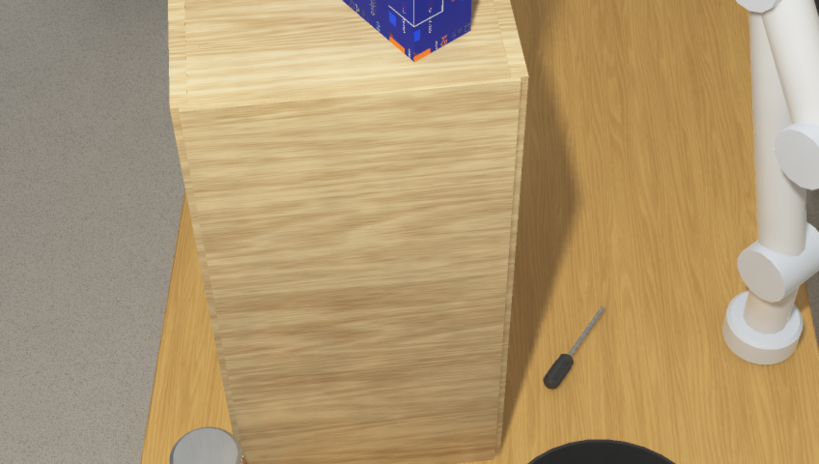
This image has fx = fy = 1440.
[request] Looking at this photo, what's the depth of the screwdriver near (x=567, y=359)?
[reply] about 149 cm
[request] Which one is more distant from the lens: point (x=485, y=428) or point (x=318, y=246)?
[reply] point (x=485, y=428)
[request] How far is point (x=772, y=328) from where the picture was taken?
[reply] about 147 cm
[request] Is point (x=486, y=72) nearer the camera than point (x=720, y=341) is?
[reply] yes
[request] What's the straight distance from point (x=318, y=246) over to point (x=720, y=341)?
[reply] about 56 cm
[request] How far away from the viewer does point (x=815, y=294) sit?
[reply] about 236 cm
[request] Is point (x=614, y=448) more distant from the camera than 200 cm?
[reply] no
